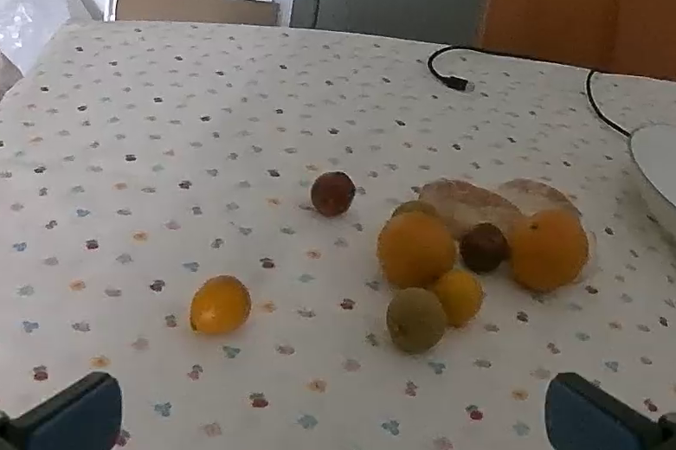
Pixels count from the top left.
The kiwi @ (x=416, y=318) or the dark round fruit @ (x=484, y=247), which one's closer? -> That would be the kiwi.
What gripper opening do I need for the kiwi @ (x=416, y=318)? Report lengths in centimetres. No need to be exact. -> 3 centimetres wide.
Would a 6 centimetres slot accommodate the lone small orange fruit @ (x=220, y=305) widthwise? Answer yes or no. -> yes
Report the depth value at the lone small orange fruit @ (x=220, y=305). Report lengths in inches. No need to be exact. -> Somewhere near 10 inches.
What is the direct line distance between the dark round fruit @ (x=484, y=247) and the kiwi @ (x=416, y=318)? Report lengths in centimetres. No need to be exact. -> ~8 centimetres
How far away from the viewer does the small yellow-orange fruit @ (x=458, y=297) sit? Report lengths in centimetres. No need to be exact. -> Approximately 29 centimetres.
